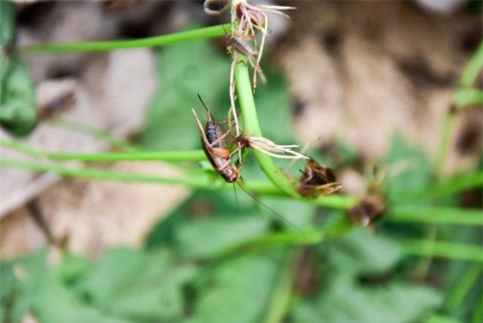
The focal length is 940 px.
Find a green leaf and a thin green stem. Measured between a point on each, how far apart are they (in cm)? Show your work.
Green leaf: pixel (183, 93), depth ≈ 28.4 cm
Thin green stem: pixel (129, 43), depth ≈ 21.5 cm
Difference in the image plane ≈ 1.1 cm
Depth difference = 28.4 − 21.5 = 6.9 cm
Total distance = √(difference in the image plane² + depth difference²) = √(1.1² + 6.9²) = 7.0 cm
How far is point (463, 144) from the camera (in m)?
0.326
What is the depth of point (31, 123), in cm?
24.7
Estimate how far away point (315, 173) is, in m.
0.203
